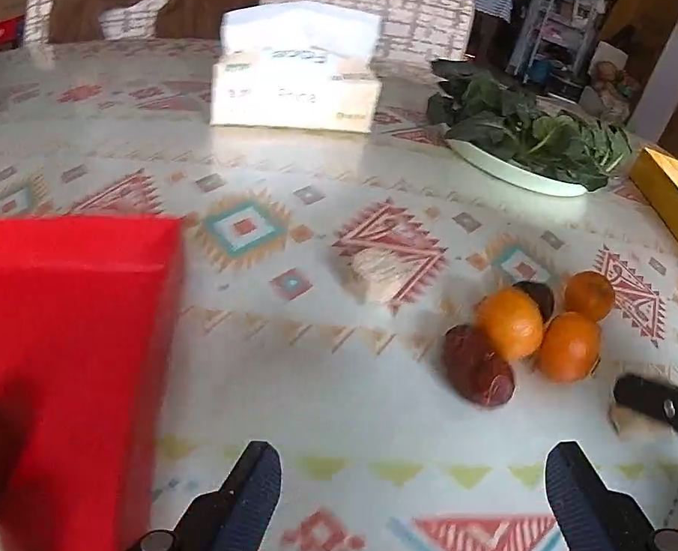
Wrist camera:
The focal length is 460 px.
> Which one is more in the foreground, point (295,437) or point (329,263)?
point (295,437)
> In this picture, how far from the camera is point (586,33), in millimeters? Roughly is fine.
approx. 3074 millimeters
> Tell me the distance between the camera and point (284,308). (in millimeters) Roughly is fine.
approx. 233 millimeters
> Guess how far point (288,462) is from the lens. (in millimeters) Roughly is fine.
approx. 172 millimeters
> Which is further off, point (631,31) or point (649,421)?
point (631,31)
